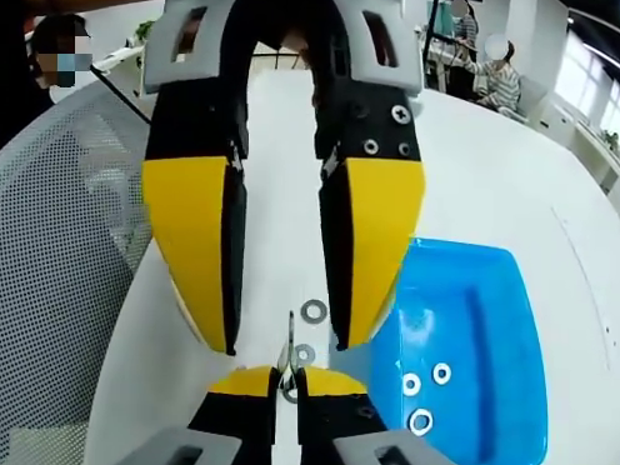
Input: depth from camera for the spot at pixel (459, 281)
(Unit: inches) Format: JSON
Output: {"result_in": 7.7}
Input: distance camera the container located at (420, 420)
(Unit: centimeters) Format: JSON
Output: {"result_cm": 13.2}
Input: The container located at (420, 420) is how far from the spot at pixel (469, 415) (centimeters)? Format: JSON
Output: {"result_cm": 4.4}
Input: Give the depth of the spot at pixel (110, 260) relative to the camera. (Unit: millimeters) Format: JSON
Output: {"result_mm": 196}
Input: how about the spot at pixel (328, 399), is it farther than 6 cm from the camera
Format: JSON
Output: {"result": true}
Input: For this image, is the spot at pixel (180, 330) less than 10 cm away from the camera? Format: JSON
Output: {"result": false}
